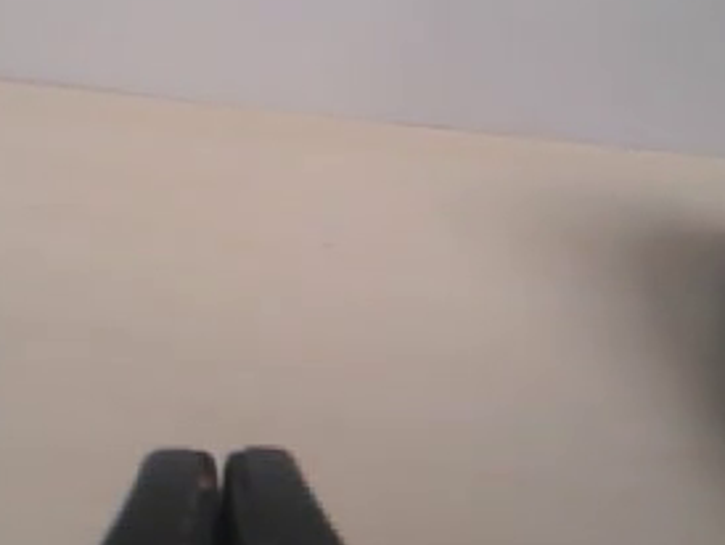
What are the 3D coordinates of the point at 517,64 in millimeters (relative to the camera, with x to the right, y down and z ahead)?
(77, -104, 661)

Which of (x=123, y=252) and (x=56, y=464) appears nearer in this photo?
(x=56, y=464)

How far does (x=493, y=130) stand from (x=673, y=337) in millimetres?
179

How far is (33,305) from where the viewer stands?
0.483m

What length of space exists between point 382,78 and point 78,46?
15.5 centimetres

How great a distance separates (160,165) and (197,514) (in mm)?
505

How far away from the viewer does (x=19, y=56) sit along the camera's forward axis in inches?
25.20

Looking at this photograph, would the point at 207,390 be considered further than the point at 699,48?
No

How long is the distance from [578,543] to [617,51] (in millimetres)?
309

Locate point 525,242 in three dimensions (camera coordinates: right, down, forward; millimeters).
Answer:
(71, -14, 587)

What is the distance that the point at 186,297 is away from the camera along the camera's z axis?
1.662 ft

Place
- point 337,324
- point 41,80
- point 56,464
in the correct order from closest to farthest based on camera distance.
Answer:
point 56,464 < point 337,324 < point 41,80

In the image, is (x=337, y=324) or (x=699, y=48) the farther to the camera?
(x=699, y=48)

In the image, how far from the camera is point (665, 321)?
21.68 inches

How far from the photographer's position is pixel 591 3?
64.4cm

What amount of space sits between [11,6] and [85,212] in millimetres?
141

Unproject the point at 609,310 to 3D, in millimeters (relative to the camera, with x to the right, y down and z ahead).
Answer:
(100, 15, 549)

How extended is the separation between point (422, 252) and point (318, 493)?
16.8cm

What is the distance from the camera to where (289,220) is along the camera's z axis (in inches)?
22.44

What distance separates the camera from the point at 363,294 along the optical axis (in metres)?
0.528

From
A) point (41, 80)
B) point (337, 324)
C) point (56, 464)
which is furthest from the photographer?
point (41, 80)

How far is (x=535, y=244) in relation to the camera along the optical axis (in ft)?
1.925

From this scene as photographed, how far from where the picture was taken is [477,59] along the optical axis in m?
0.658
